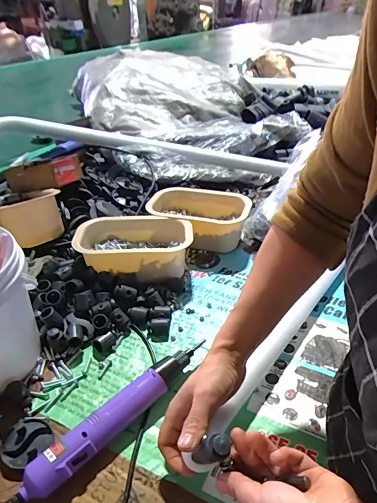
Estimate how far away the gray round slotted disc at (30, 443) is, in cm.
42.0
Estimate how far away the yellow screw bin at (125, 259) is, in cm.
65.9
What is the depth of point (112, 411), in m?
0.427
